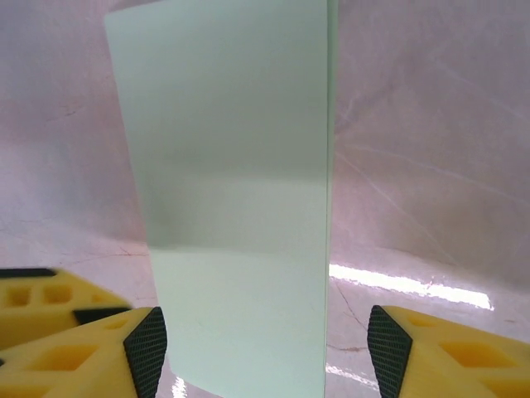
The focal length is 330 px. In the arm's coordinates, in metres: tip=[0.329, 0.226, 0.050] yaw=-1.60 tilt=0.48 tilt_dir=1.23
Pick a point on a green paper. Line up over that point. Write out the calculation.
Green paper: at (225, 90)
Where the gripper would land: (311, 261)
Offset right in the image ≈ -0.035 m
Offset up in the image ≈ 0.064 m
Image right, in the arm's axes = (cos(yaw), sin(yaw)) = (cos(-1.60), sin(-1.60)) = (-0.029, -1.000)
Image up, in the arm's axes = (-sin(yaw), cos(yaw)) = (1.000, -0.029)
Move = offset right × image right + offset up × image up = -0.035 × (-0.029, -1.000) + 0.064 × (1.000, -0.029) = (0.065, 0.033) m
Target = tip + move = (0.329, 0.226) + (0.065, 0.033) = (0.394, 0.259) m
Length of the move = √(0.065² + 0.033²) = 0.073 m
Lined up to begin with (within 0.02 m)? 0.073 ≥ 0.02, so no
